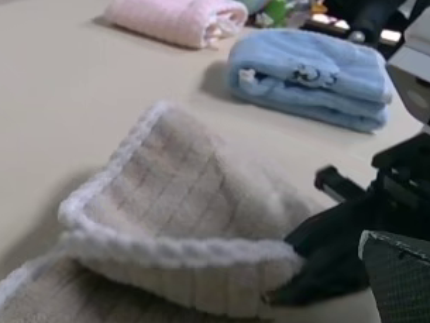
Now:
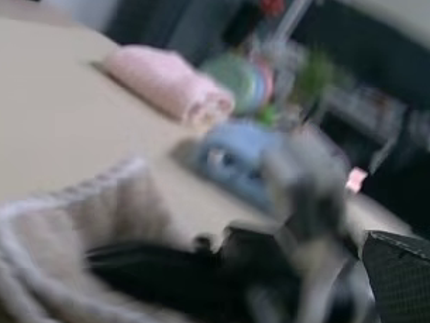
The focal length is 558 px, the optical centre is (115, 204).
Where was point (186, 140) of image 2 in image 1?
[211, 67]
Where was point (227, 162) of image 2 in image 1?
[261, 76]
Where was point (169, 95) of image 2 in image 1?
[181, 26]
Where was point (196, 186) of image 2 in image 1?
[237, 112]
